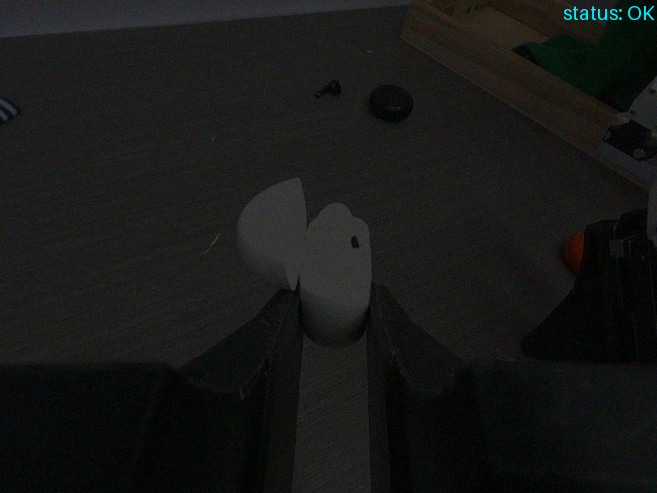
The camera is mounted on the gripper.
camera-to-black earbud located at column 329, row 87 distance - 48.4 centimeters
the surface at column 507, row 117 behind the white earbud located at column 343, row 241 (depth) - 38.3 centimeters
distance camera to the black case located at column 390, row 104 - 46.2 centimeters
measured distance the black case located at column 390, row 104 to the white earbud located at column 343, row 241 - 36.8 centimeters
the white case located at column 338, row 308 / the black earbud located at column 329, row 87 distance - 41.4 centimeters
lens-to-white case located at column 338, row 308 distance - 11.7 centimeters
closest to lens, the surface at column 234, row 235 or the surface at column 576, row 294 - the surface at column 576, row 294
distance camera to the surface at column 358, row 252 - 13.0 centimeters
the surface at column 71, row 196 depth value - 34.8 centimeters
